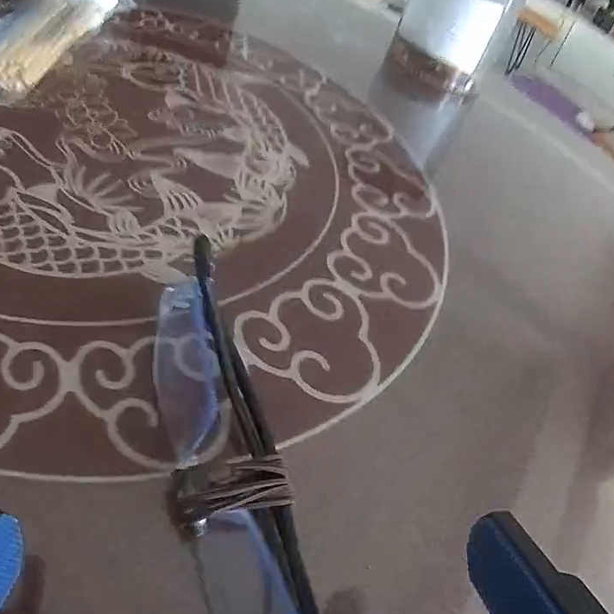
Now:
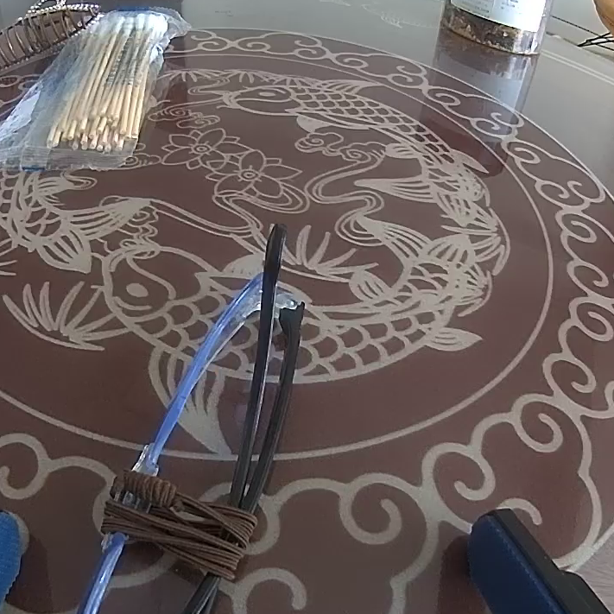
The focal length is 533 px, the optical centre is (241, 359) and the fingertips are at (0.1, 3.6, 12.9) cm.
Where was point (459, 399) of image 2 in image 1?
[140, 316]
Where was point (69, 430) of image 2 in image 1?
out of view
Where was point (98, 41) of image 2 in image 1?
[52, 3]
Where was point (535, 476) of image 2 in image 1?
[170, 391]
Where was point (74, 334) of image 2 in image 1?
out of view
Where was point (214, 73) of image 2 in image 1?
[133, 47]
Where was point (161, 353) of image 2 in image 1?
out of view
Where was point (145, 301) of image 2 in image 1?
out of view
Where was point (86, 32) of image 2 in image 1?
out of view
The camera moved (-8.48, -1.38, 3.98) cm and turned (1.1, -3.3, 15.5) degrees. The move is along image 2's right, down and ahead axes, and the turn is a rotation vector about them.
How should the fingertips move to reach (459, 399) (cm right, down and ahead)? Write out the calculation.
Same point in image 1: (140, 316)
Lens distortion: large, but it mostly cancels out here
Without the rotation = (140, 316) rotated by (-1.1, 3.3, -15.5) degrees = (165, 351)
Parallax in x = 165 - 459 = -294 px
Pixels from centre = 165 - 241 = -76 px
Depth = (focal length * move right - pixels from centre * move ahead) / parallax = (533 * (-8.48) - (-76) * 3.98) / (-294) = (-4519.84 - (-302.48)) / (-294) = -4217.36 / (-294) = 14.3 cm
Right of the camera ~ 6.3 cm
Down from the camera ~ 1.1 cm
From the fingertips = (right, down, depth) - fingertips = (6.3, 1.1, 14.3) - (0.1, 3.6, 12.9) = (6.2, -2.5, 1.4) cm
Between the fingers? no
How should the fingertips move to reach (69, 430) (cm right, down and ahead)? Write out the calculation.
Same point in image 1: out of view, so can't triangulate
Estimated depth ~ 13.0 cm
Right of the camera ~ -4.4 cm
Down from the camera ~ 1.8 cm
From the fingertips = (right, down, depth) - fingertips = (-4.4, 1.8, 13.0) - (0.1, 3.6, 12.9) = (-4.5, -1.8, 0.1) cm
Between the fingers? maybe
